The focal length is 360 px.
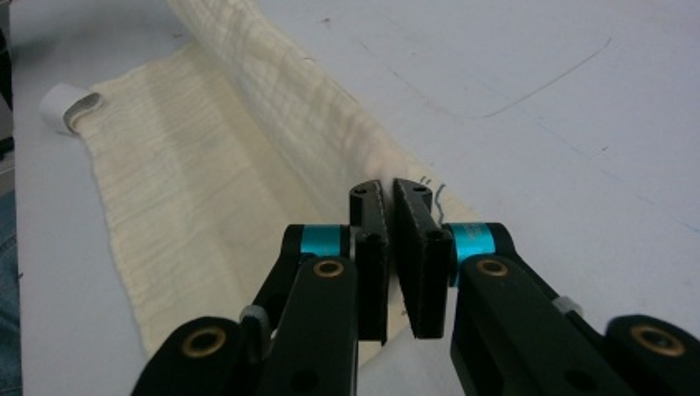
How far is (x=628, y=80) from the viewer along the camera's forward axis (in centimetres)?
22.0

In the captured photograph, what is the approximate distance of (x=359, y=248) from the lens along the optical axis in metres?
0.077

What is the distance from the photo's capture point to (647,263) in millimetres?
159

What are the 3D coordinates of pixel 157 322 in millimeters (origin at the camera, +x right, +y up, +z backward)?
(-94, -61, -175)

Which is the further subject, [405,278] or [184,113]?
[184,113]

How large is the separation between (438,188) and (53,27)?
0.425 metres

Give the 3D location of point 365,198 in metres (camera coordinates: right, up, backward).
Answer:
(0.004, 0.000, -0.096)

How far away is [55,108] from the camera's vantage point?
0.259 metres

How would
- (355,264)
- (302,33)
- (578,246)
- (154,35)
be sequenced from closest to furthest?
(355,264) → (578,246) → (302,33) → (154,35)

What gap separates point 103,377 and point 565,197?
0.786ft

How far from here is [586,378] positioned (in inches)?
1.78

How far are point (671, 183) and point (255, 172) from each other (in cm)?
22.2

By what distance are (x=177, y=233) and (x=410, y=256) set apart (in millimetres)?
163

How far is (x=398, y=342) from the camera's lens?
0.509 ft

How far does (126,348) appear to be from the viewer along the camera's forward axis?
0.170 metres

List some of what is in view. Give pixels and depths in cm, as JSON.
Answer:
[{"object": "cloth", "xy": [273, 91], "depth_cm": 18.4}, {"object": "tag", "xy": [71, 108], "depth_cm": 26.3}]

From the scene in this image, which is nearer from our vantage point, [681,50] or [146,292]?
[146,292]

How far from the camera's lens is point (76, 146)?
0.846ft
